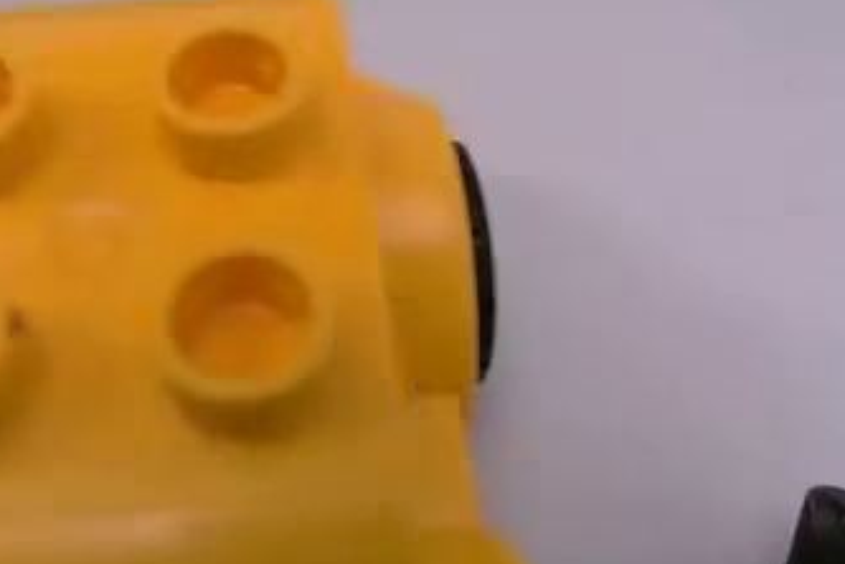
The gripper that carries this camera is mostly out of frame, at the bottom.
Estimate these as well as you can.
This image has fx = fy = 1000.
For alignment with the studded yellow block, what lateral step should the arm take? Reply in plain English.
11 millimeters to the left, more or less.
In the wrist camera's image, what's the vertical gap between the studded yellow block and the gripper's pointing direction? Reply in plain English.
Should be 30 millimeters up.
